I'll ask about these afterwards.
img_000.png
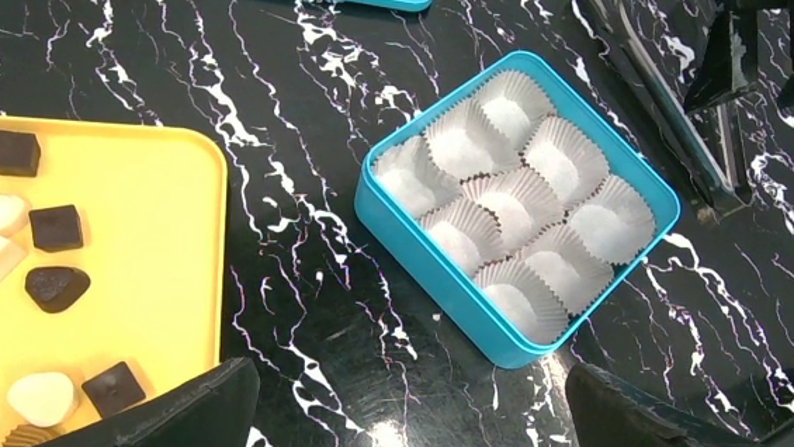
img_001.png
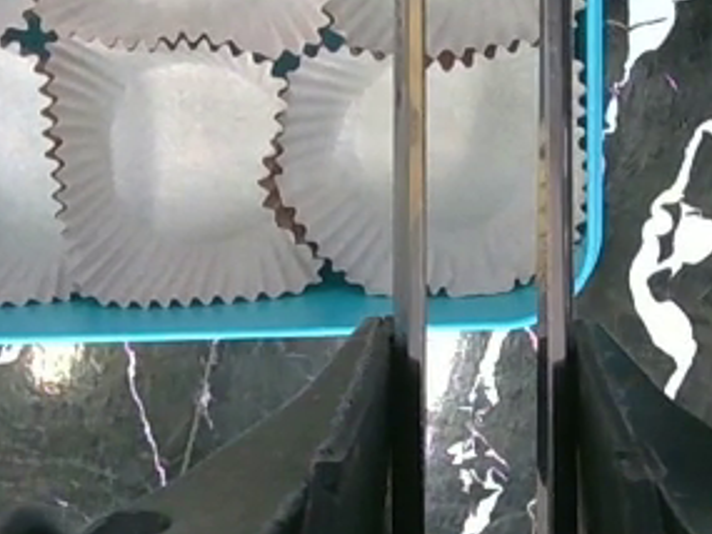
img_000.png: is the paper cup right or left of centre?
right
